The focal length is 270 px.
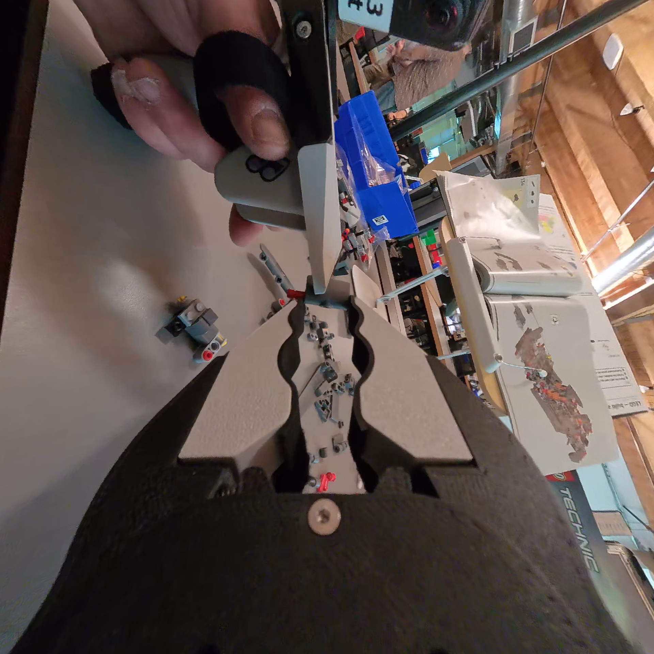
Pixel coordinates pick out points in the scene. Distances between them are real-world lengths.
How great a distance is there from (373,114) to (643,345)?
6.089 m

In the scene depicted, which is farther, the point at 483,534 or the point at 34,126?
the point at 34,126

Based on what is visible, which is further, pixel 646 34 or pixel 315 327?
pixel 646 34

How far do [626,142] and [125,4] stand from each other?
590.6cm

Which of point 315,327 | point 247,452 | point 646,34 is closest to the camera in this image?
point 247,452

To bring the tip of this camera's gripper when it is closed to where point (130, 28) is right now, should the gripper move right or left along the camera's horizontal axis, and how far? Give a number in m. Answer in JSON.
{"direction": "left", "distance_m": 0.090}

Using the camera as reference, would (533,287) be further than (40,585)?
Yes

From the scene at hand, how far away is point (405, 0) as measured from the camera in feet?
0.461

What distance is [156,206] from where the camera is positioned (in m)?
0.170

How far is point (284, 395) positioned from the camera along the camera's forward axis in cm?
7.8

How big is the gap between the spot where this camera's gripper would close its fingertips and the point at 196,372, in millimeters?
91

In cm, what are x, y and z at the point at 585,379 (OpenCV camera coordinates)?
(39.2, 8.0, 41.7)

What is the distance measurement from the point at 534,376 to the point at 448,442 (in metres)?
0.429

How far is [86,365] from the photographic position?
0.391 feet

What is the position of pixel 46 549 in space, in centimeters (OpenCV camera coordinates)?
(-9.8, 7.8, 9.6)

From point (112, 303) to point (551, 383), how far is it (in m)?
0.516

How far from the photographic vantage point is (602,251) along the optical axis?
4583mm

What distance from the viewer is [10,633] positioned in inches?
3.36

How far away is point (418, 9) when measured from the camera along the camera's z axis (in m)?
0.142

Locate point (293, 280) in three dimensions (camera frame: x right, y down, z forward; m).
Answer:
(-0.036, -0.050, 0.292)

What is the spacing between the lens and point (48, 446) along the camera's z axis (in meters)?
0.103

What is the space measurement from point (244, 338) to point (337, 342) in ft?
0.540

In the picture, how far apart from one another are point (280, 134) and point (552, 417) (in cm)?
47.5

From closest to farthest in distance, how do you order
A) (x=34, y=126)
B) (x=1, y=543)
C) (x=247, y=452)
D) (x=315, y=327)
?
(x=247, y=452) → (x=1, y=543) → (x=34, y=126) → (x=315, y=327)

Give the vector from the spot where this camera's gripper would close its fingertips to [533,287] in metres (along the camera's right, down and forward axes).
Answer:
(0.318, -0.046, 0.272)

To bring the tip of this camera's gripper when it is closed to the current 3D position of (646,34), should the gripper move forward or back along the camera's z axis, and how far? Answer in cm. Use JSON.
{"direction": "forward", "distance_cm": 266.3}

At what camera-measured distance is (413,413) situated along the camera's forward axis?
0.074 metres
